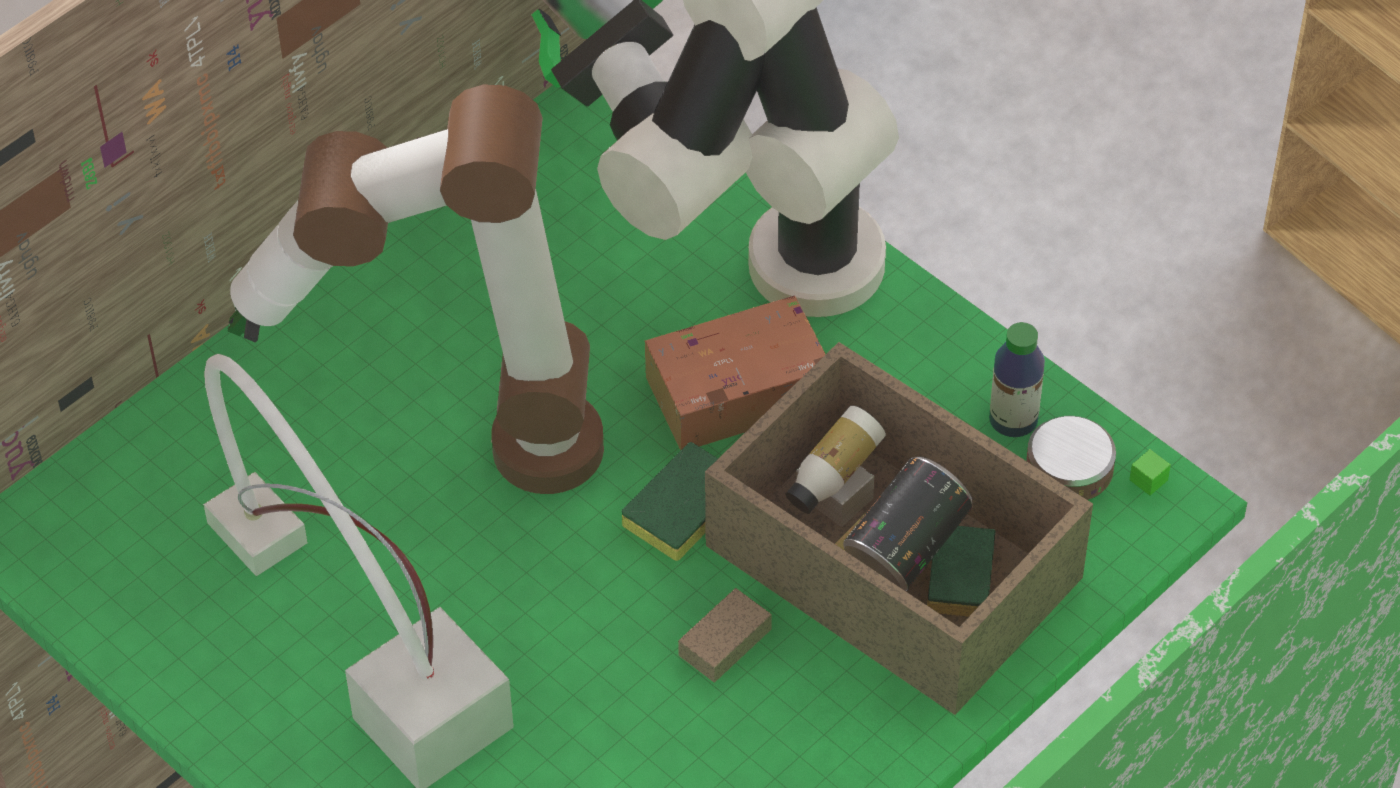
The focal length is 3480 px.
lens-to-point at (796, 244) distance = 11.4ft
the point at (749, 451) z distance from camera = 10.7ft
real distance the cube located at (1149, 472) to the bottle located at (835, 458) = 1.0ft
